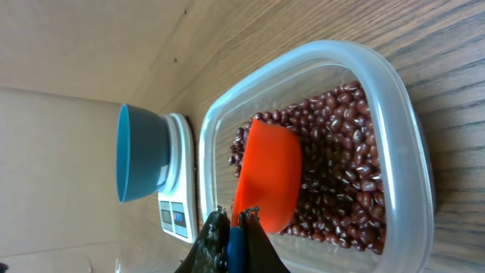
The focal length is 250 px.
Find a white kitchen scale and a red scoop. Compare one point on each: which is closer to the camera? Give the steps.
White kitchen scale: at (176, 184), depth ≈ 41.0 cm
Red scoop: at (268, 186), depth ≈ 11.6 cm
Compare the depths: 11.6 < 41.0
Closer to the camera: red scoop
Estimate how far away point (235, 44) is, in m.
0.319
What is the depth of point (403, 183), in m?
0.079
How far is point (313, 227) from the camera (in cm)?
15.7
